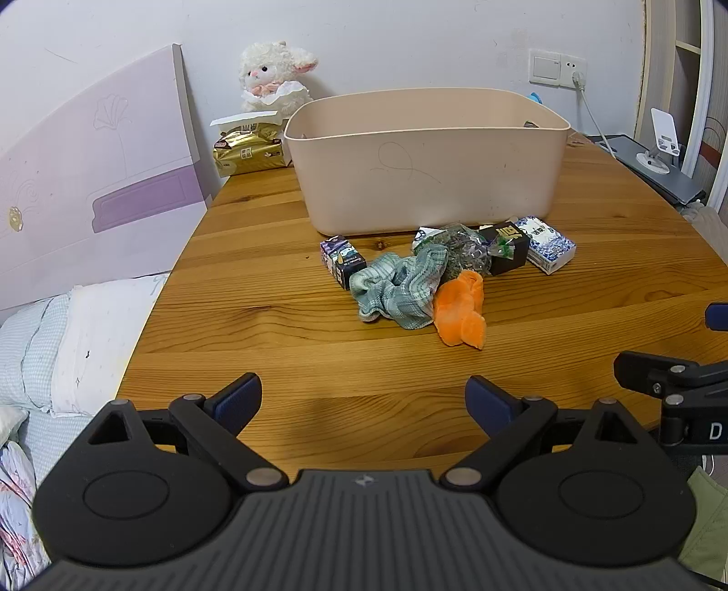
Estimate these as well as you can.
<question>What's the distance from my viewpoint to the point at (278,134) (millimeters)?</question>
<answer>518 millimeters</answer>
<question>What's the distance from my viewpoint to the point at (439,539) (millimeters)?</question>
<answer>43 millimeters</answer>
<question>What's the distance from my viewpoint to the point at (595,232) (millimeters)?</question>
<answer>331 millimeters</answer>
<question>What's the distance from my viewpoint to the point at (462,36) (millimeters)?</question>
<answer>567 millimeters</answer>
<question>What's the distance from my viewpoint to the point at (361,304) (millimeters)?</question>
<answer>267 millimeters</answer>
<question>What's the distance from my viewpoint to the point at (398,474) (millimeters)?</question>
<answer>61 millimeters</answer>
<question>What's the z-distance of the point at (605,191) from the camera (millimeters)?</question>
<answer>400 millimeters</answer>
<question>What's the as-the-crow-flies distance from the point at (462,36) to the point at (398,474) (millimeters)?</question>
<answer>817 millimeters</answer>
